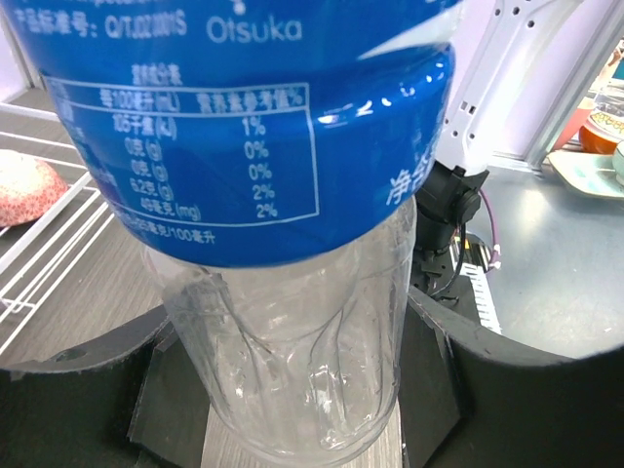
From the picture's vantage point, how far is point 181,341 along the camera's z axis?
0.317 ft

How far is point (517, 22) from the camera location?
1.113 ft

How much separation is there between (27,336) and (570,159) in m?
0.88

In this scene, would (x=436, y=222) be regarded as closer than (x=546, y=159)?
Yes

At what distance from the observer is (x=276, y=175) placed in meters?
0.05

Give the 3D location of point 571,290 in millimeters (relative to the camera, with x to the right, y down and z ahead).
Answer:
(358, 75, 524)

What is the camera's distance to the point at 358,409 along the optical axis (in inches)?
4.25

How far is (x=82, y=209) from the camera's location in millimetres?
510

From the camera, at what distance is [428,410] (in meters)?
0.10

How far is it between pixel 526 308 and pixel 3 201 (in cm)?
65.0

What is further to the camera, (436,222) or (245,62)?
(436,222)

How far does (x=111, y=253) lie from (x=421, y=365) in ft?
1.51

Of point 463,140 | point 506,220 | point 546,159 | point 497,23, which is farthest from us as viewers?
point 546,159

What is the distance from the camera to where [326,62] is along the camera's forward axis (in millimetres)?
47

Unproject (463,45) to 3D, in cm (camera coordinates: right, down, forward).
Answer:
(25.7, -32.6, 64.8)

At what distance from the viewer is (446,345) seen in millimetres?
84

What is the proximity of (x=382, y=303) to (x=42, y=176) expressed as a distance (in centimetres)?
52.0
